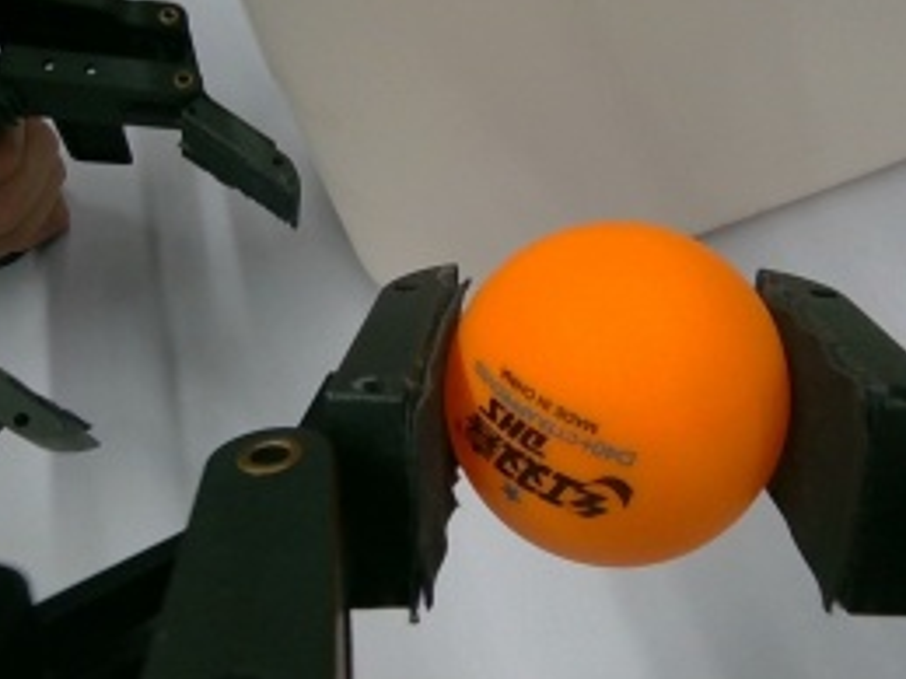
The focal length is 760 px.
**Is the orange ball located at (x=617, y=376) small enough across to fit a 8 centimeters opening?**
Yep

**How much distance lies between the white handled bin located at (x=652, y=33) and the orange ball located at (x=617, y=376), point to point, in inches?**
5.0 inches

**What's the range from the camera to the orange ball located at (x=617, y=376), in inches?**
2.5 inches

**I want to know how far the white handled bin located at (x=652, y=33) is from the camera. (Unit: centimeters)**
17.1 centimeters

